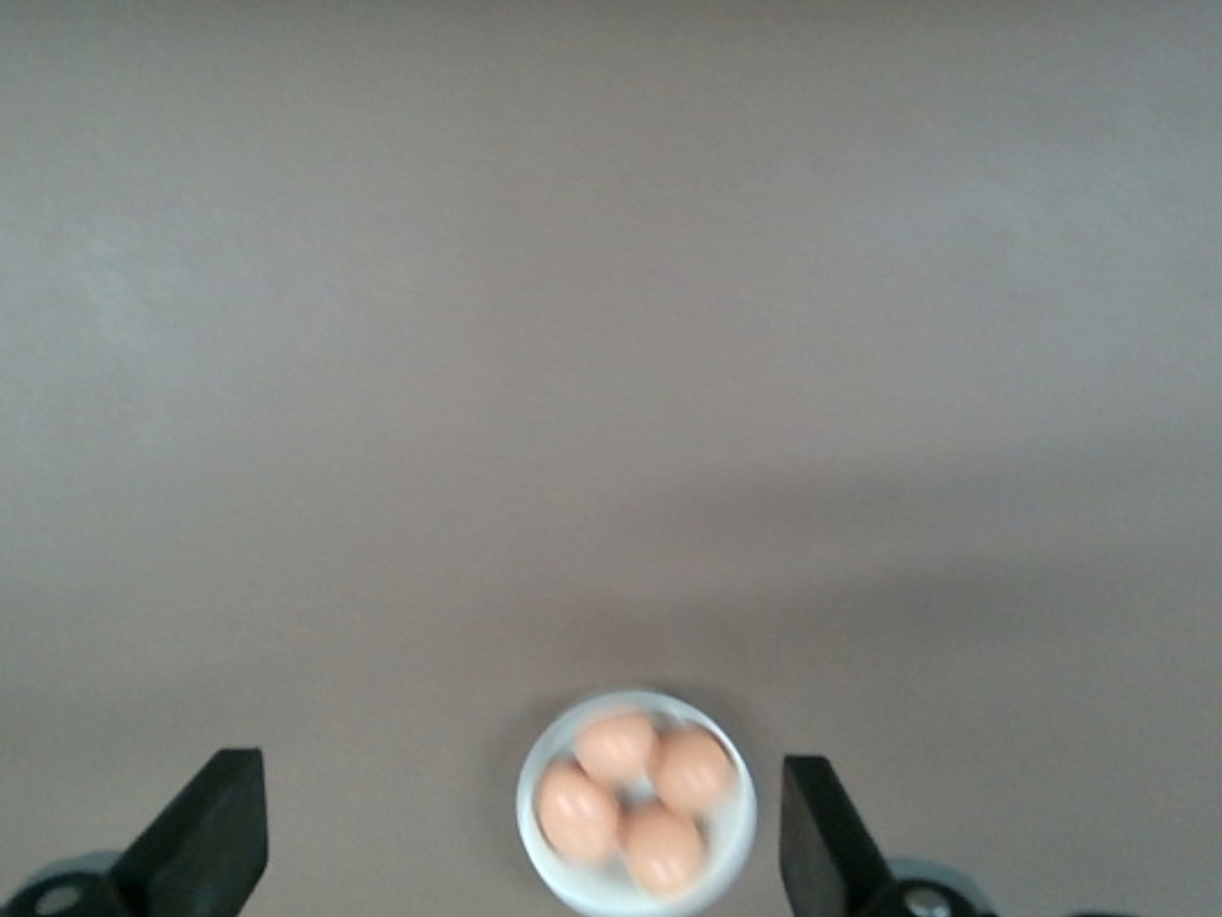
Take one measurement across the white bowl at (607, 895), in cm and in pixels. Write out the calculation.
Physical span ≈ 12.0 cm
Edges: (551, 725), (719, 893)
Span in pixels = √((719 − 551)² + (893 − 725)²) = 238 px
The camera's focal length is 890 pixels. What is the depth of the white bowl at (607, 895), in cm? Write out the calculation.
Depth = focal length × physical span ÷ span in pixels = 890 × 12.0 ÷ 238 = 44.9 cm
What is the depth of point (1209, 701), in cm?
51.0
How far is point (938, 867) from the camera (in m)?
0.508
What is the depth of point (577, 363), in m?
0.467
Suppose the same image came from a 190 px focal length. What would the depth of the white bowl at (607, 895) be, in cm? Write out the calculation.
Depth = focal length × physical span ÷ span in pixels = 190 × 12.0 ÷ 238 = 9.6 cm
